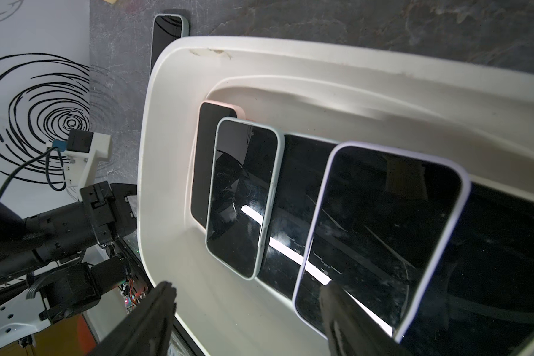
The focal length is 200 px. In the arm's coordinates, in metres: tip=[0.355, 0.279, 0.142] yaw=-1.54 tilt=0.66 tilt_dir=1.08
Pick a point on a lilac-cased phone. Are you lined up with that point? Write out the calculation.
Lilac-cased phone: at (379, 234)
Where the gripper would land if lowered vertically: (307, 229)
Offset right in the image ~ 0.049 m
Offset up in the image ~ 0.008 m, after correcting for the viewing angle (in raw pixels, the point is below the landing spot)
Image right, in the arm's axes = (cos(yaw), sin(yaw)) = (cos(-1.54), sin(-1.54)) = (0.031, -1.000)
Image up, in the arm's axes = (-sin(yaw), cos(yaw)) = (1.000, 0.031)
Move = offset right * image right + offset up * image up = 0.049 * (0.031, -1.000) + 0.008 * (1.000, 0.031) = (0.010, -0.049) m
Target = tip + move = (0.355, 0.279) + (0.010, -0.049) = (0.365, 0.230) m
Length of the move = sqrt(0.010**2 + (-0.049)**2) = 0.050 m
Lined up (within 0.02 m)? 0.050 >= 0.02, so no
